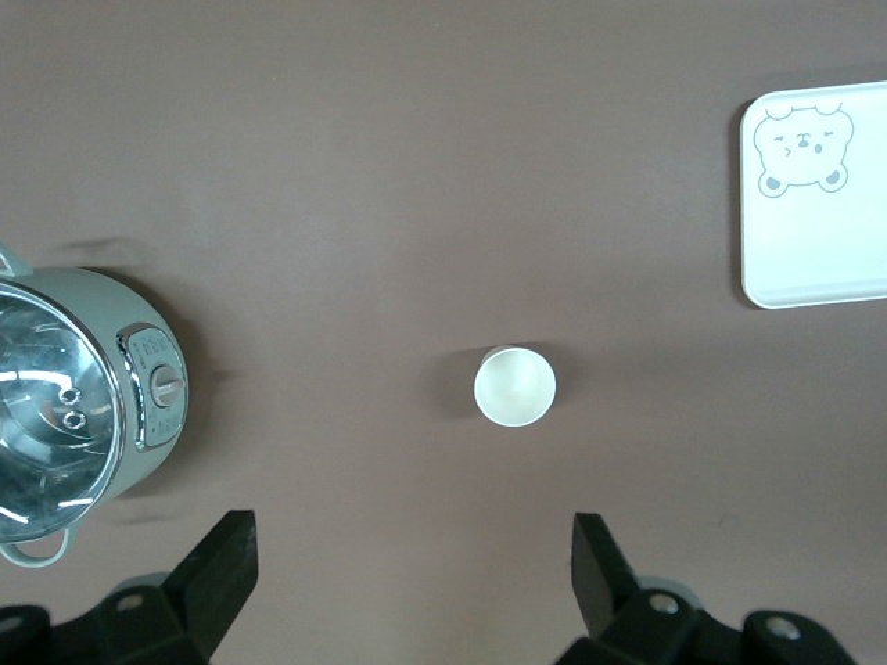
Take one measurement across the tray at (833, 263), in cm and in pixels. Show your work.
True size ≈ 22.4 cm
Edges: (813, 87), (813, 305)
Size in the image = 305 − 87 = 218 px
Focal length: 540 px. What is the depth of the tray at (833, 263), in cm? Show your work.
Distance from the camera = focal length × true size ÷ size in the image = 540 × 22.4 ÷ 218 = 55.5 cm
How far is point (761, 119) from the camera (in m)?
0.550
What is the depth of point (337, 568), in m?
0.629
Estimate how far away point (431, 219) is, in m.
0.569
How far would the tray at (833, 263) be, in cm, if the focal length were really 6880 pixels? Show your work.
Distance from the camera = focal length × true size ÷ size in the image = 6880 × 22.4 ÷ 218 = 706.9 cm
